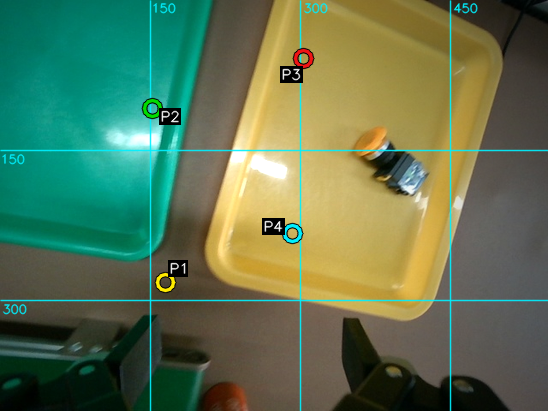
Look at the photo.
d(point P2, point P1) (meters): 0.171
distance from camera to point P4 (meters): 0.357
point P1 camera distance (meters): 0.330
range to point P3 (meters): 0.346
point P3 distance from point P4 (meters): 0.184
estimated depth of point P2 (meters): 0.314
